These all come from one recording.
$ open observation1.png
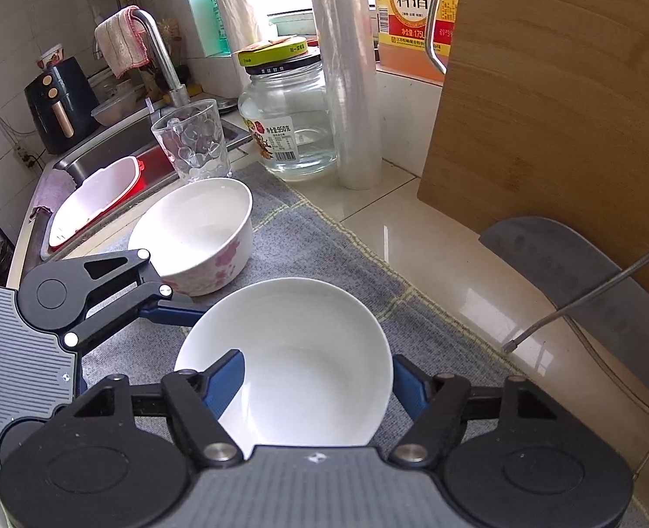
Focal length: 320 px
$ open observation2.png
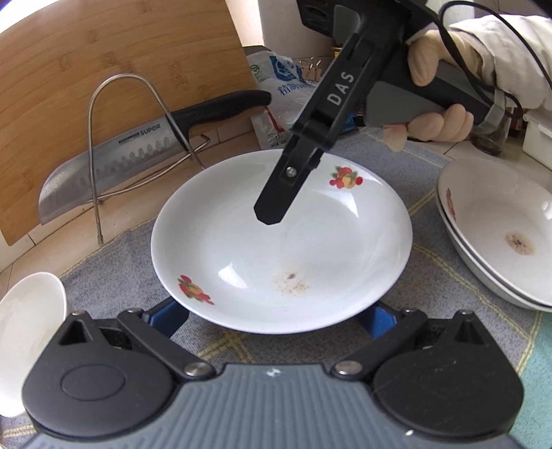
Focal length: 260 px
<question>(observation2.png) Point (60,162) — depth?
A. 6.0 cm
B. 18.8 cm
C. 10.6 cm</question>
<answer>B</answer>
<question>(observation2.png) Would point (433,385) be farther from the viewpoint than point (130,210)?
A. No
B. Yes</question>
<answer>A</answer>
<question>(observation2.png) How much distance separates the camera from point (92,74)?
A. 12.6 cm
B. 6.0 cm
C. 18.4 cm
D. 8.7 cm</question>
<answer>C</answer>
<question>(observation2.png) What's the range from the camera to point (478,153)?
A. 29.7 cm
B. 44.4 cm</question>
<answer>A</answer>
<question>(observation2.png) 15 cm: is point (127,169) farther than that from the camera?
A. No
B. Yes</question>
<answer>B</answer>
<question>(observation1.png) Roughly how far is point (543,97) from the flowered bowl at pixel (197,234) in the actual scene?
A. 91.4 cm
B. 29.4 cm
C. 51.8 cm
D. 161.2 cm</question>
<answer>B</answer>
